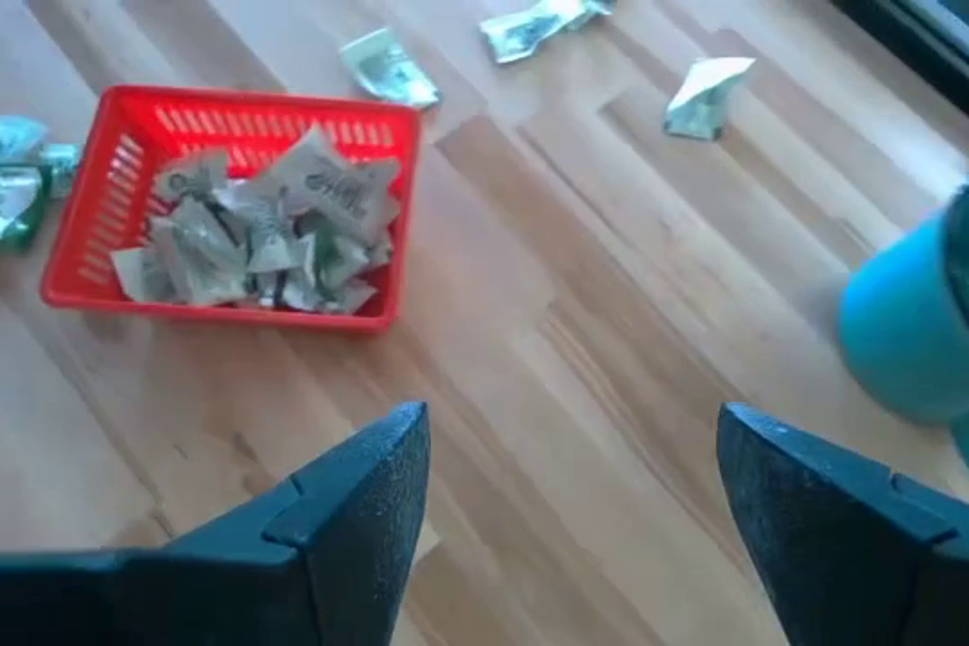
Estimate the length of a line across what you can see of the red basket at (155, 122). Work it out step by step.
Real size: about 15.4 cm
Opposite edges: (72, 193), (410, 220)
Size in pixels = sqrt((410 - 72)^2 + (220 - 193)^2) = 339 px
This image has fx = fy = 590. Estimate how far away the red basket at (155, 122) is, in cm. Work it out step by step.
Depth = focal length * real size / size in pixels = 590 * 15.4 / 339 = 26.8 cm
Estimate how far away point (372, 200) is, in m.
0.307
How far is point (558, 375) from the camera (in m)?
0.309
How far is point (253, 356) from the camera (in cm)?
30.4
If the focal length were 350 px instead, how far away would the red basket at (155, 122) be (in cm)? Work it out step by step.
Depth = focal length * real size / size in pixels = 350 * 15.4 / 339 = 15.9 cm
